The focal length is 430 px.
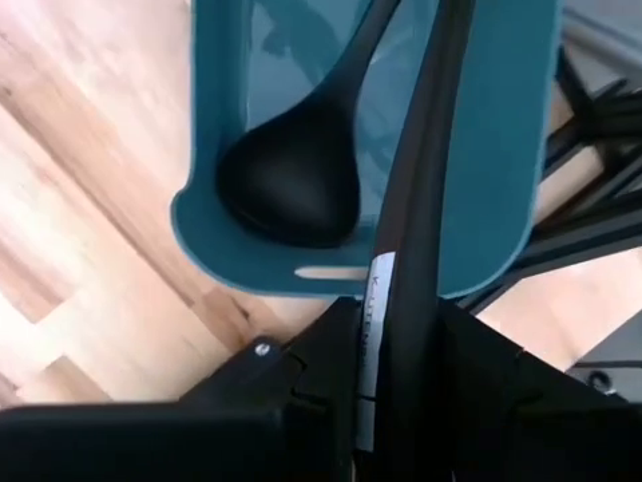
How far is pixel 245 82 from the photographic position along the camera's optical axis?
0.315 metres

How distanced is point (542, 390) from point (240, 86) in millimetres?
298

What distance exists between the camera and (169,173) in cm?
32.3

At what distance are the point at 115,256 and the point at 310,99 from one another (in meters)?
0.182

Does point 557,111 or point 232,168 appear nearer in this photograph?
point 232,168

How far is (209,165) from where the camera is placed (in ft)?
0.879

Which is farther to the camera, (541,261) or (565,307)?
(565,307)

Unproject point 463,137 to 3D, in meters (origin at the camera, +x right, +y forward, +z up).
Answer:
(0.090, 0.267, 0.065)

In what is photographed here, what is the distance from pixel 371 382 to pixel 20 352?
1.137ft

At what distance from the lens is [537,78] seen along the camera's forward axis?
0.223 meters

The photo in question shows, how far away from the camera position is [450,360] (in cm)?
7.9

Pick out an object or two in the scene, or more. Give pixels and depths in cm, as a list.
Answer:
- black ladle (293,172): 28.5 cm

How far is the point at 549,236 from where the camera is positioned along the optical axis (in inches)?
8.94

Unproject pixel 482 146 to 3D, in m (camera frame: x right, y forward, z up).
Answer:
(0.098, 0.256, 0.057)

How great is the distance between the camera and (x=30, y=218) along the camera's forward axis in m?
0.319

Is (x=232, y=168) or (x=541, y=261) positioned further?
(x=232, y=168)

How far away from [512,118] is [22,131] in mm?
320

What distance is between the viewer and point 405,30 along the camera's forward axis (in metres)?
0.309
